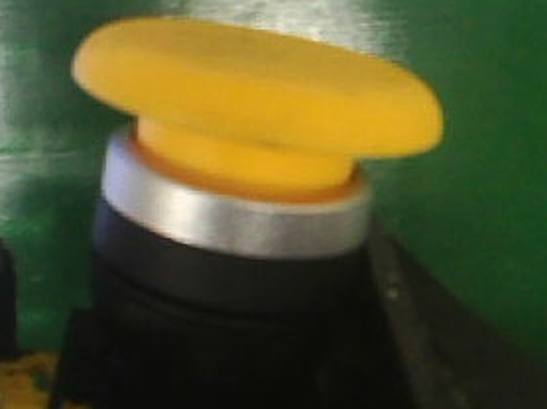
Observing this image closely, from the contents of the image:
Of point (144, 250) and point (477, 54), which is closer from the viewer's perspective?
point (144, 250)

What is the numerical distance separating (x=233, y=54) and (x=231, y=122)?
0.011 m

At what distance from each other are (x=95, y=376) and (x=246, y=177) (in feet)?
0.095

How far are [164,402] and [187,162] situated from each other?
0.086ft

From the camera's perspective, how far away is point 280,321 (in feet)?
0.351

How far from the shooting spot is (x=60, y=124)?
15.8 cm

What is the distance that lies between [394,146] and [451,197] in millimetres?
65

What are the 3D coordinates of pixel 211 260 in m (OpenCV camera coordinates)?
(-0.007, 0.006, 0.103)

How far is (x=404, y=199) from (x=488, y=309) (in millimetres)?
24

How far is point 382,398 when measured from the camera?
0.103 metres

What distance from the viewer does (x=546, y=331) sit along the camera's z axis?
17.8cm

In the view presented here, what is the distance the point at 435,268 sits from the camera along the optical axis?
174 millimetres

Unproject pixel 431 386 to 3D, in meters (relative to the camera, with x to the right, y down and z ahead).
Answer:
(0.014, 0.016, 0.092)

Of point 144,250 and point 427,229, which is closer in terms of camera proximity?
point 144,250

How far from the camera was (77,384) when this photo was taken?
0.110m

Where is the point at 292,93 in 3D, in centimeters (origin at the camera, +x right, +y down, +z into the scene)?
(0.2, -1.2, 10.4)

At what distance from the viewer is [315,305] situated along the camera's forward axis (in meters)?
0.109

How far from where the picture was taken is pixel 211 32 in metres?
0.115

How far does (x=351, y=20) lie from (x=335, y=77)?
0.190 ft

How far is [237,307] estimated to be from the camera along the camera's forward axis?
10.5 cm
